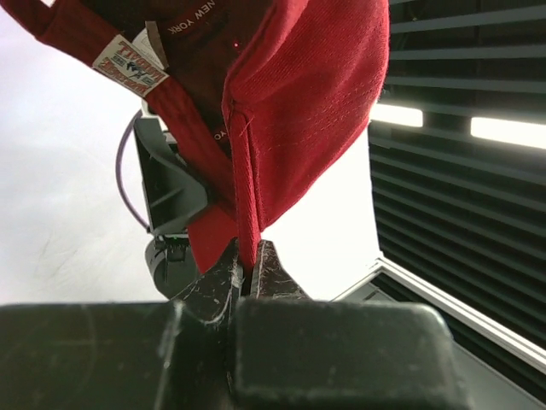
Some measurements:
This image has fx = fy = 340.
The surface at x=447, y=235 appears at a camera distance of 7.4 feet.
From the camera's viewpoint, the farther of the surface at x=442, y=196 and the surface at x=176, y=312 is the surface at x=442, y=196.
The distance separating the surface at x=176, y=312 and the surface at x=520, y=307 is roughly 8.2 feet.
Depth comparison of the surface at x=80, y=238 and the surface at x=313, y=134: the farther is the surface at x=80, y=238.
